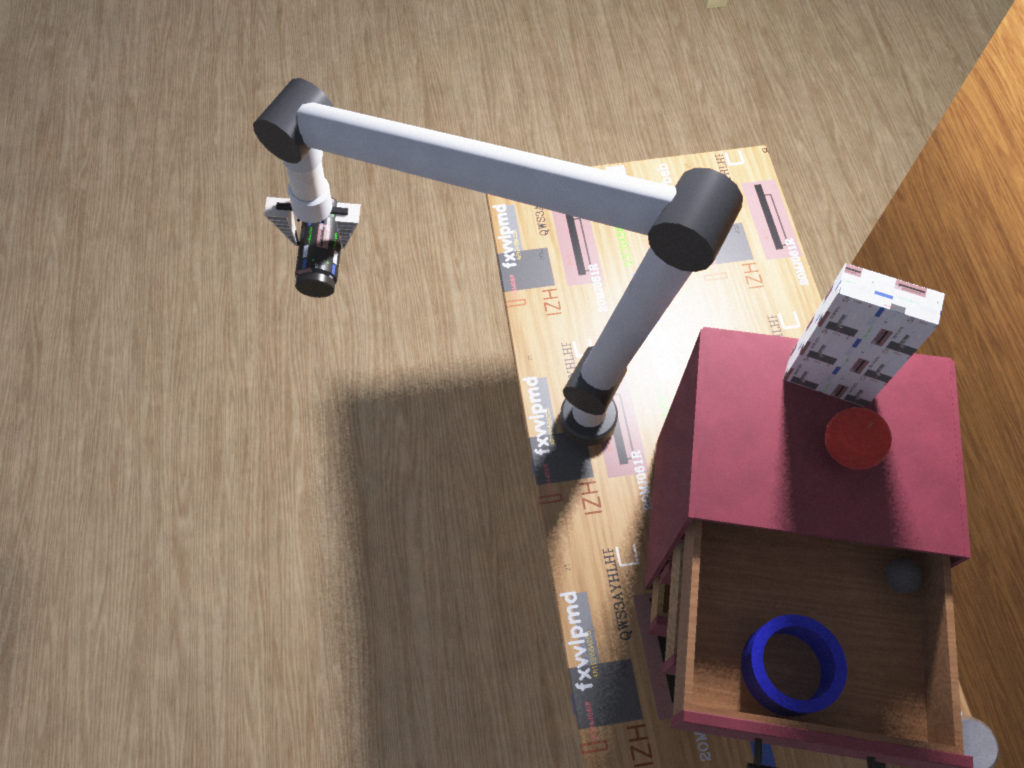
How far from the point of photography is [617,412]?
53.21 inches

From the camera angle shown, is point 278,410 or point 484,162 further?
point 278,410

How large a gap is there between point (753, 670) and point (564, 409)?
1.796ft

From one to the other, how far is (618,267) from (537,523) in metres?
0.837

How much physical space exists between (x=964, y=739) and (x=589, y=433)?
63.3 centimetres

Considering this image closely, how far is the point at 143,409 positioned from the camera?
7.436ft

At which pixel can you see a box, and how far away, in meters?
(863, 334), 0.878 meters

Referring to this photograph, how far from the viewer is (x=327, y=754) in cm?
189.6

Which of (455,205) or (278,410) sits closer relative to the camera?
(278,410)

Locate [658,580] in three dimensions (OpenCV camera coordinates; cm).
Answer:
(20.7, 27.7, 120.4)

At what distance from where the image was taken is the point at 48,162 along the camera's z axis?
2635mm

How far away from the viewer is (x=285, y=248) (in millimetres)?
2490

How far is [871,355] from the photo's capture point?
904 mm

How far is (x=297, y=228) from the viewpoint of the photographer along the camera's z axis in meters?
2.521

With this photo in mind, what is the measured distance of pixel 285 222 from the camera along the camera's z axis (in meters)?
1.258

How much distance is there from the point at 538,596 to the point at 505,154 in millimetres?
1363

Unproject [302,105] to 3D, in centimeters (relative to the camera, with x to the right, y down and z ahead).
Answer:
(-25.2, -33.5, 102.6)

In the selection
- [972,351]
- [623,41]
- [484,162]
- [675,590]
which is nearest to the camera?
[484,162]
